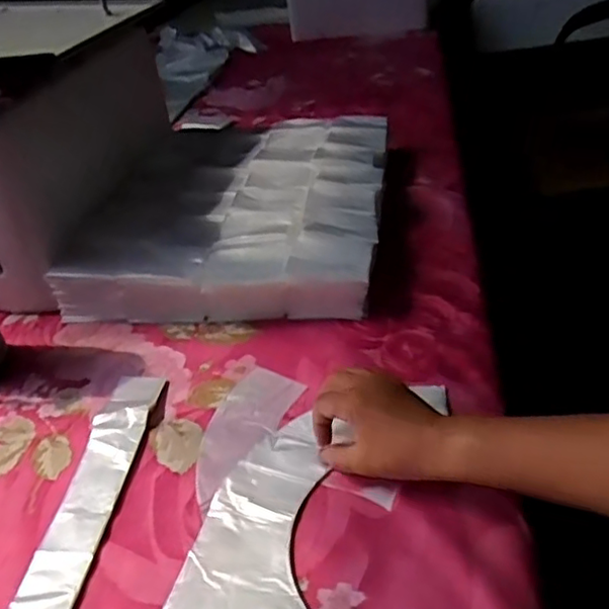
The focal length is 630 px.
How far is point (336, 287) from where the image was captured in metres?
0.631

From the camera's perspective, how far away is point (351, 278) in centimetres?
62.5

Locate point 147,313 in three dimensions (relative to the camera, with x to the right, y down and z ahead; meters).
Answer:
(-0.172, 0.009, 0.692)

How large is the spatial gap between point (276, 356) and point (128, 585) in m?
0.251

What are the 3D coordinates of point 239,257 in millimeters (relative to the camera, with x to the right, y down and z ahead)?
(-69, -50, 673)

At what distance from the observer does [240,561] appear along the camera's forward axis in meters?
0.449

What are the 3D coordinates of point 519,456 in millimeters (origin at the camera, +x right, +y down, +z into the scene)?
(138, 98, 406)

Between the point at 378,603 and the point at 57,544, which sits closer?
the point at 378,603

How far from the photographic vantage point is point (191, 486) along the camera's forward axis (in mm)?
512

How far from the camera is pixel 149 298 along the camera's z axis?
2.216 ft

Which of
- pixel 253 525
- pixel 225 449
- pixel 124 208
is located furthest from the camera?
pixel 124 208

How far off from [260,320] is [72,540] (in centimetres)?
28.3

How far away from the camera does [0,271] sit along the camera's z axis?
688 millimetres

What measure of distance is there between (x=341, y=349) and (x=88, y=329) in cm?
28.2

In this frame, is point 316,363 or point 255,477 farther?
point 316,363

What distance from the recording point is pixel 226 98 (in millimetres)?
1275

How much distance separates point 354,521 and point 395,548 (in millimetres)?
38

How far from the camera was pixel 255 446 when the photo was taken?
0.529 meters

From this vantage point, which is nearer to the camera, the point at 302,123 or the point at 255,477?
the point at 255,477

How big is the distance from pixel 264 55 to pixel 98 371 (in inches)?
42.65

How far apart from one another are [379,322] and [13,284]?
1.317 feet

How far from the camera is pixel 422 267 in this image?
72.4 cm

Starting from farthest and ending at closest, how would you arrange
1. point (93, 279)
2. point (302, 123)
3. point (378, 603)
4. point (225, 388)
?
1. point (302, 123)
2. point (93, 279)
3. point (225, 388)
4. point (378, 603)
